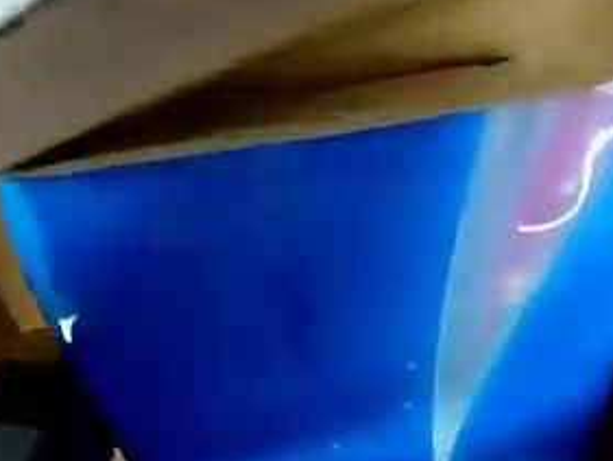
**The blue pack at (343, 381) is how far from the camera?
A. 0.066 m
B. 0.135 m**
A.

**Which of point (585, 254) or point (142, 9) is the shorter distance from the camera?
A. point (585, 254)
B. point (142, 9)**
A.

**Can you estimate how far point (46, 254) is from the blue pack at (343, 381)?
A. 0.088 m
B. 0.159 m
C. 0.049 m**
C.

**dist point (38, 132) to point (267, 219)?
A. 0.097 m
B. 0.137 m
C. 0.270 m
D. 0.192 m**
A.

